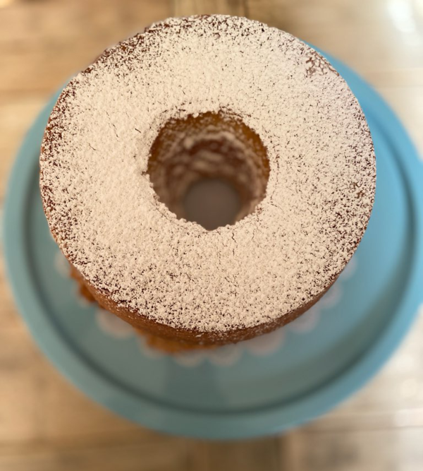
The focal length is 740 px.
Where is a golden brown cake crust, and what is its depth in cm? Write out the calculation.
Pixel: (229, 245)
Endpoints: (46, 214), (373, 183)
Apparent size = sqrt((373 - 46)^2 + (214 - 183)^2) = 328 px
True size: about 22.5 cm
Distance = focal length * true size / apparent size = 740 * 22.5 / 328 = 50.8 cm
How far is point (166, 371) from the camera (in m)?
0.63
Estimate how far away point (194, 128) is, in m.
0.55
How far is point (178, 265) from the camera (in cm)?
49.9
